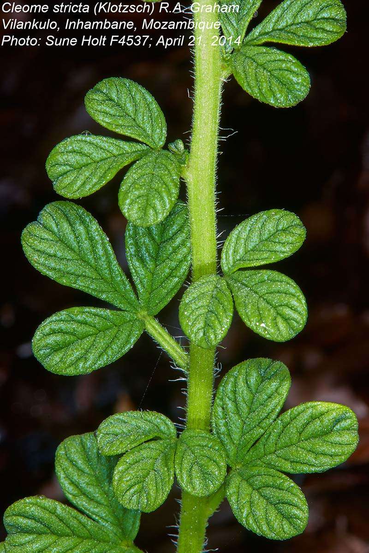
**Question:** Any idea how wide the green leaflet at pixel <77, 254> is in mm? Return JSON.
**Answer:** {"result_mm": 7}

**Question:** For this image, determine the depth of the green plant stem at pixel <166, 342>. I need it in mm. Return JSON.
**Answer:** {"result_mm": 100}

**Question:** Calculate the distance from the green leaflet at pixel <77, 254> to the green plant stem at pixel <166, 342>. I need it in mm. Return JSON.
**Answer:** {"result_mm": 13}

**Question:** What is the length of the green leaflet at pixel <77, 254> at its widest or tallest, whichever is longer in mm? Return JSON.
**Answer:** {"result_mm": 14}

